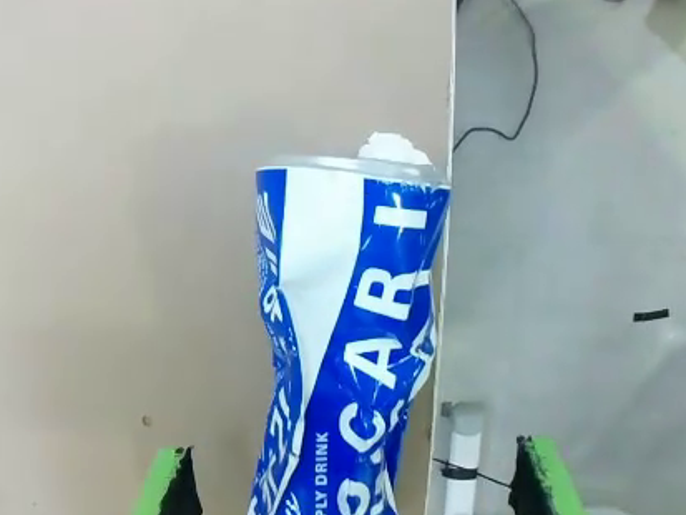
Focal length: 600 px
**Which one's nearer, point 500,382 or point 259,185?**
point 259,185

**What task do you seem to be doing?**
Probably picking up a crushed can.

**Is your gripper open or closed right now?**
It's open.

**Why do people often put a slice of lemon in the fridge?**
It can help freshen the air inside and mask unpleasant smells.

**Find the distance between point 627,417 and the camera. In centimeters, please. A rough figure will do. Number only.**
112

**What's the straight distance from the blue-and-white can at 339,381 over to point 95,183 in centimeters? A rough figure will do. Number only.**
10

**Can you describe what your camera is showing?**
A dented blue-and-white drink can is near the edge of a tan surface, with a small white object behind it, green-and-black gripper fingertips at the bottom, and a grey floor with a dark cable to the right.

**Relative to the blue-and-white can at 339,381, how far back does point 103,178 sit in centimeters? A rough figure will do. Number only.**
4

